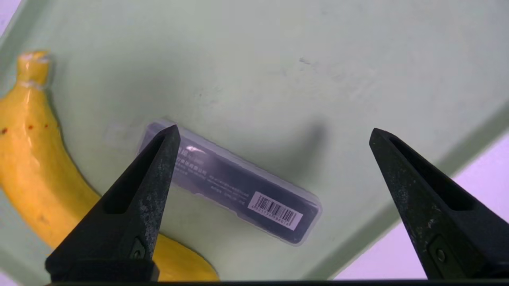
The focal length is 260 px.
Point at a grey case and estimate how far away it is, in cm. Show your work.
Position in the image: (234, 187)
Edge pixels: (229, 209), (252, 164)
Size in pixels = sqrt((252 - 229)^2 + (209 - 164)^2) = 51 px
Real size: about 3.3 cm
Depth = focal length * real size / size in pixels = 260 * 3.3 / 51 = 16.8 cm
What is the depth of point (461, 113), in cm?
15.7
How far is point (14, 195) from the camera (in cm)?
15.6
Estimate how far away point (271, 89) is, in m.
0.165
